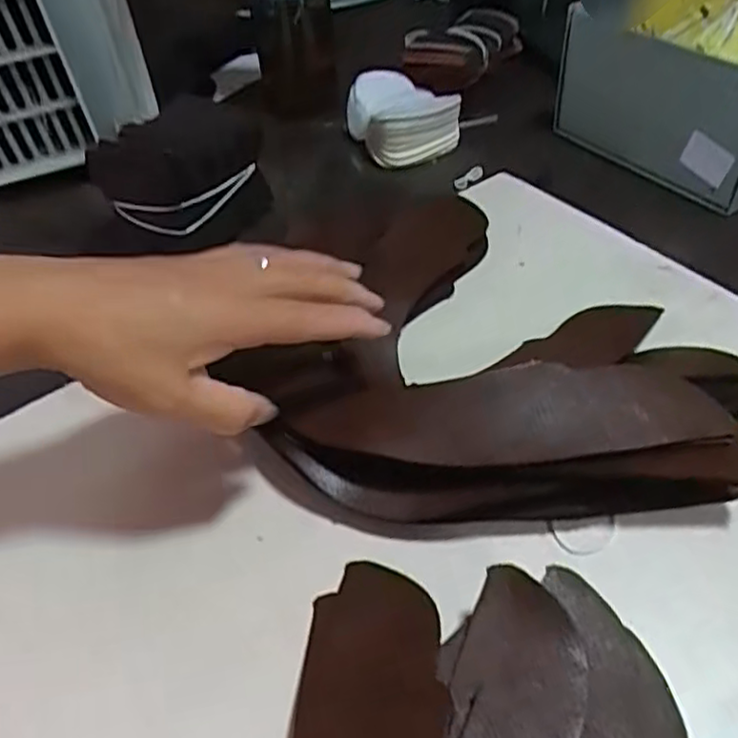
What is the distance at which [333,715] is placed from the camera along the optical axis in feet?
0.877

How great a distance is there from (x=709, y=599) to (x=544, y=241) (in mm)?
285

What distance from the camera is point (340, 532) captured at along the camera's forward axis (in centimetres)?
35.1

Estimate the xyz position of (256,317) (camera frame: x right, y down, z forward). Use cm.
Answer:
(-5.0, -2.3, 30.8)

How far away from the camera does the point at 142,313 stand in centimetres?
28.6

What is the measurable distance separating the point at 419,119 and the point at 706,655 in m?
0.495

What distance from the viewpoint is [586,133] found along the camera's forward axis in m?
0.658

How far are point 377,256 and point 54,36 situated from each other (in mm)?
322

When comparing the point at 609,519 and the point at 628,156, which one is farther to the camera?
the point at 628,156

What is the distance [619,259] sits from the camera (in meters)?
0.493

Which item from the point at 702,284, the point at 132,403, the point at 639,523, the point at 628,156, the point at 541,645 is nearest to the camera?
the point at 541,645

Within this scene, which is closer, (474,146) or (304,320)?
(304,320)

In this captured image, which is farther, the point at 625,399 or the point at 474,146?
the point at 474,146

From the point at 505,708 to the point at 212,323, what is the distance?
0.624 ft

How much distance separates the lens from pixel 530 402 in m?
0.350

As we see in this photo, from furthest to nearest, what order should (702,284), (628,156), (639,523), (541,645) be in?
(628,156) > (702,284) > (639,523) > (541,645)

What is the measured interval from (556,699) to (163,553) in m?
0.202

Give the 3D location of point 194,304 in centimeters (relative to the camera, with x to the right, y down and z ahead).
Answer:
(-7.4, -2.7, 29.4)

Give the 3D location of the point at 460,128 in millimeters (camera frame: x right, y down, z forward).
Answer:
(87, -231, 664)

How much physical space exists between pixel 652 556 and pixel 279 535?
0.184 metres

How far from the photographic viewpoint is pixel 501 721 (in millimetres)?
248

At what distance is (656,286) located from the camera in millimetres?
476

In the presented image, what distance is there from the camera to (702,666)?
29.5 cm
